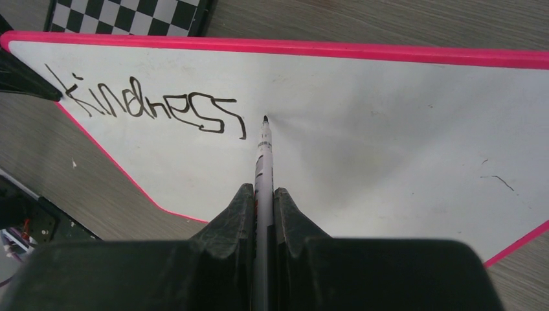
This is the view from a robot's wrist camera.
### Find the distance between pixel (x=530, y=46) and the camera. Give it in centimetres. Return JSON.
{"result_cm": 30.8}

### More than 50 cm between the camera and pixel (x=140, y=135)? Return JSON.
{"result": false}

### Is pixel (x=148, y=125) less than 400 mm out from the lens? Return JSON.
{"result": true}

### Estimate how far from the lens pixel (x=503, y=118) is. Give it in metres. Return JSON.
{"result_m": 0.138}

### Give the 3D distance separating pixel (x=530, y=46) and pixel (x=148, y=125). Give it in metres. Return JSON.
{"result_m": 0.412}

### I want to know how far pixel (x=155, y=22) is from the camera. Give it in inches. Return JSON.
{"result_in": 17.1}

